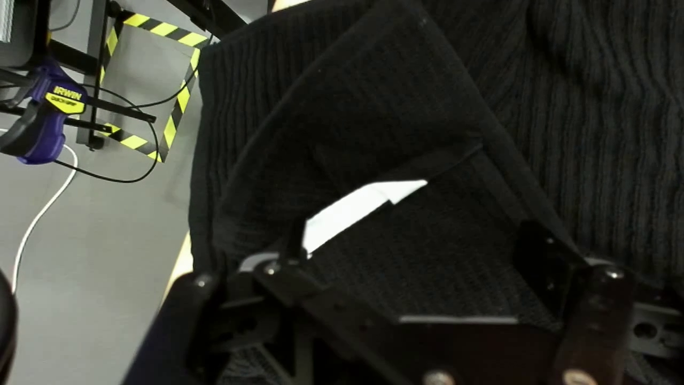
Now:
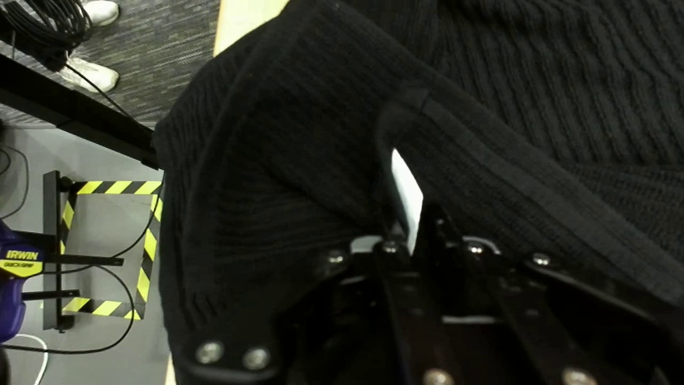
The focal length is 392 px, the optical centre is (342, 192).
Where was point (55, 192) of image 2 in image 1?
[103, 15]
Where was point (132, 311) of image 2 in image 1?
[156, 152]
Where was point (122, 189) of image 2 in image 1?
[167, 32]
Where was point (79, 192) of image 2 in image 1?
[125, 22]
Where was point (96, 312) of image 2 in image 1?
[124, 142]
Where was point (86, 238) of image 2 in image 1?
[125, 71]
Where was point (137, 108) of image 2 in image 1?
out of view
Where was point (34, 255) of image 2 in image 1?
[78, 96]
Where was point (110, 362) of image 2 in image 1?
[129, 191]
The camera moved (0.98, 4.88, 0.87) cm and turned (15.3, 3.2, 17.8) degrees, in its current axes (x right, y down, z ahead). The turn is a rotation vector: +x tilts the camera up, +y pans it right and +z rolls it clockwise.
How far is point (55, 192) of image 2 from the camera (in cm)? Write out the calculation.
Same point in image 1: (103, 15)
Lens distortion: small
Without the rotation = (103, 15) rotated by (-15.3, -3.2, -17.8) degrees = (60, 205)
Disparity in y = 205 - 192 = 13 px
Pixels from centre = 205 - 192 = 13 px
Depth = (focal length * move down - pixels from centre * move ahead) / disparity = (392 * 4.88 - 13 * 0.87) / 13 = (1912.96 - 11.31) / 13 = 1901.65 / 13 = 146.3 cm
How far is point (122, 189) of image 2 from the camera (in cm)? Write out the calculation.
Same point in image 1: (167, 32)
Lens distortion: small
Without the rotation = (167, 32) rotated by (-15.3, -3.2, -17.8) degrees = (126, 202)
Disparity in y = 202 - 189 = 13 px
Pixels from centre = 202 - 192 = 10 px
Depth = (focal length * move down - pixels from centre * move ahead) / disparity = (392 * 4.88 - 10 * 0.87) / 13 = (1912.96 - 8.7) / 13 = 1904.26 / 13 = 146.5 cm
